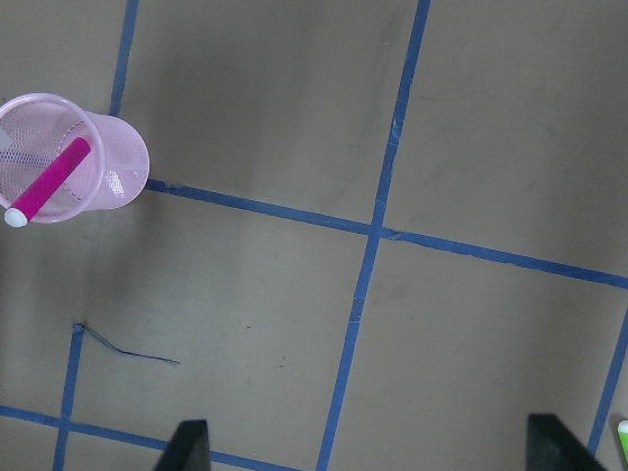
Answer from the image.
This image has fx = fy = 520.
Input: How far does the camera sit from pixel column 123, row 327?
Output: Roughly 48.2 centimeters.
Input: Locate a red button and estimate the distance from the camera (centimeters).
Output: This image doesn't seem to have a red button in it.
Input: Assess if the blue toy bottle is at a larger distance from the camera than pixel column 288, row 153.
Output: I can't see the blue toy bottle here.
